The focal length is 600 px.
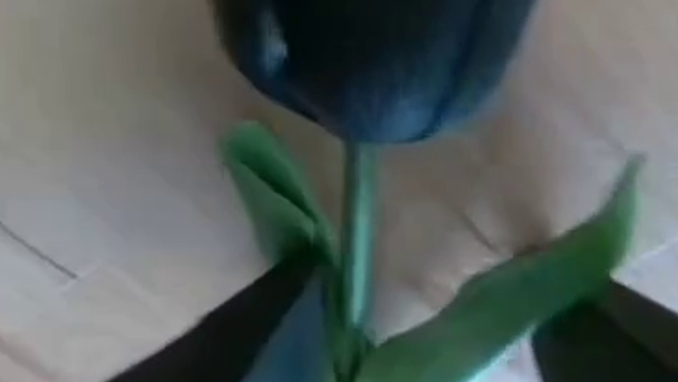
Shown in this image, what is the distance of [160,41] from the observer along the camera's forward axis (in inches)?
3.74

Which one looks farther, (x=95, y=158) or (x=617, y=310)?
(x=95, y=158)

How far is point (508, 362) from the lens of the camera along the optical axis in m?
0.125

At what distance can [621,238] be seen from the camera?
0.105 metres

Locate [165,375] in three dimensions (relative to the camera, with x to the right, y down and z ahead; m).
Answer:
(-0.017, 0.018, 0.062)

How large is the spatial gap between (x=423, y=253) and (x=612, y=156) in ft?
0.124

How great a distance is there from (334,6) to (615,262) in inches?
2.76

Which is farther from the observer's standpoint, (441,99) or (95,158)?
(95,158)

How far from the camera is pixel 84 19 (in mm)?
94

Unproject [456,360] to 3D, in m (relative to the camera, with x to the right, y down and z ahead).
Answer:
(0.021, 0.030, 0.106)

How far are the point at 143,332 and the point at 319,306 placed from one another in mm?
57

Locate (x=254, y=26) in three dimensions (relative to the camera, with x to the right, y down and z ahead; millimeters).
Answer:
(-11, -22, 79)

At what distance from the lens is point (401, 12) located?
2.85 inches

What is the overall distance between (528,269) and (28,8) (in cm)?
9.0

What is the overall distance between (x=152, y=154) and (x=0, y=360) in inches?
3.11

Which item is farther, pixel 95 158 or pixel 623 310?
pixel 95 158

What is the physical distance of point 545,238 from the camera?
10.7cm

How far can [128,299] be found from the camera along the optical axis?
13.1 cm

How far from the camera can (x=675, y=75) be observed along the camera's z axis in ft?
0.285

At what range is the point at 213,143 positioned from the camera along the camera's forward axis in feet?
0.345

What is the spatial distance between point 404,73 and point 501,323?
0.158ft
